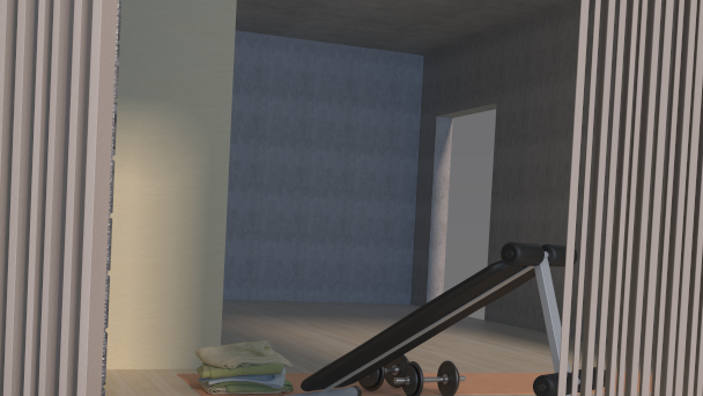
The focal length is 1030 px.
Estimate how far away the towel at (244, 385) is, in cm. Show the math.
Edge pixels: (207, 389), (292, 385)
True size ≈ 39.7 cm
Apparent size = √((292 − 207)² + (389 − 385)²) = 85 px
Distance from the camera = focal length × true size / apparent size = 1030 × 39.7 / 85 = 481.1 cm
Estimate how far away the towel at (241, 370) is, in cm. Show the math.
Edge pixels: (197, 371), (283, 369)
True size ≈ 39.5 cm
Apparent size = √((283 − 197)² + (371 − 369)²) = 86 px
Distance from the camera = focal length × true size / apparent size = 1030 × 39.5 / 86 = 473.1 cm
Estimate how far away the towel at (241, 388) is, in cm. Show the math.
Edge pixels: (204, 389), (293, 386)
True size ≈ 41.5 cm
Apparent size = √((293 − 204)² + (389 − 386)²) = 89 px
Distance from the camera = focal length × true size / apparent size = 1030 × 41.5 / 89 = 480.3 cm
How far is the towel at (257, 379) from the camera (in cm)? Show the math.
Edge pixels: (203, 383), (286, 372)
True size ≈ 38.7 cm
Apparent size = √((286 − 203)² + (383 − 372)²) = 84 px
Distance from the camera = focal length × true size / apparent size = 1030 × 38.7 / 84 = 474.5 cm
